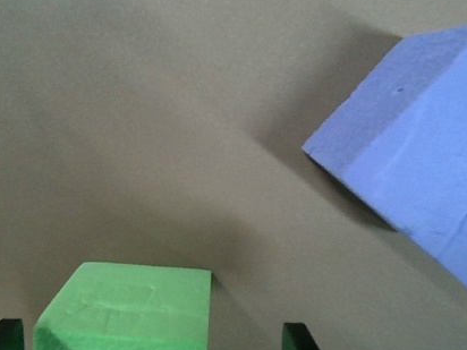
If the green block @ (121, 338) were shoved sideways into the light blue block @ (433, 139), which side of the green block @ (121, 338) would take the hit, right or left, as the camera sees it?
right
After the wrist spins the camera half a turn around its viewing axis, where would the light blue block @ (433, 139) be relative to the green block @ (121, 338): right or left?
left
